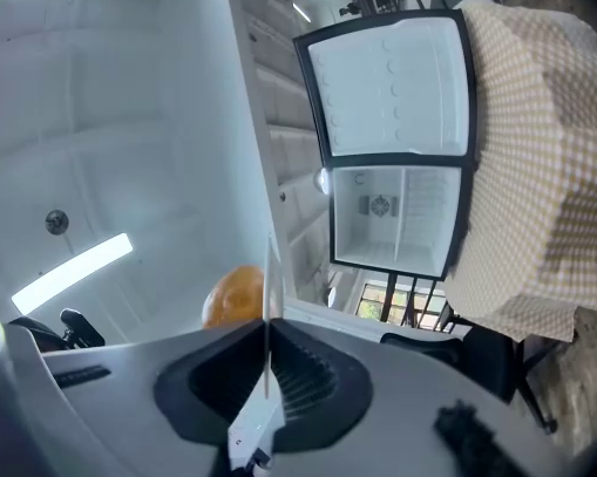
the bun at column 237, row 295 depth from viewpoint: 13.1 centimeters.
viewer distance to the surface at column 379, row 176: 72.8 centimeters.
the surface at column 379, row 176 ↔ the bun at column 237, row 295 distance: 78.5 centimeters.
